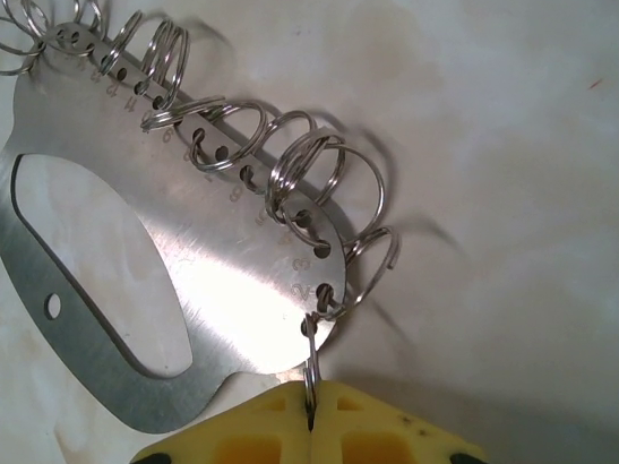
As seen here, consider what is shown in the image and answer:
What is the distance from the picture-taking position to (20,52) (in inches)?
6.36

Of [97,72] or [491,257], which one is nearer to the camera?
[491,257]

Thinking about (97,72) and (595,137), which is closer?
(595,137)

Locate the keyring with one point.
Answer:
[232, 269]

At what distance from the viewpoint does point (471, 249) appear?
90mm

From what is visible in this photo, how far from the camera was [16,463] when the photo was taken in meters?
0.132

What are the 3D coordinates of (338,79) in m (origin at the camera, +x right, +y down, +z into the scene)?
(0.007, -0.037, 0.109)

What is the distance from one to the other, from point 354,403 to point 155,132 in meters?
0.094

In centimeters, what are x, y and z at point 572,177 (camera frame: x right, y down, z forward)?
(5.0, -1.1, 8.5)

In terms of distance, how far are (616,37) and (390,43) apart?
1.78 inches

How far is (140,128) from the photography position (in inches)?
5.24

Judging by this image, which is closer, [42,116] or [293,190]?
[293,190]

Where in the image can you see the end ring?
(310, 363)

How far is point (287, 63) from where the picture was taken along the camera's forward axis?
0.381ft

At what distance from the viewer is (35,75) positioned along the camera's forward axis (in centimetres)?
15.9

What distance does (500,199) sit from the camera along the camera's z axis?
8.9 cm

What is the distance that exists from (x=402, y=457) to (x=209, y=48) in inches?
4.53

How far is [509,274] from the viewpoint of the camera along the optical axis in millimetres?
86

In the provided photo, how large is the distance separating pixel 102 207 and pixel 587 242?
0.126 metres
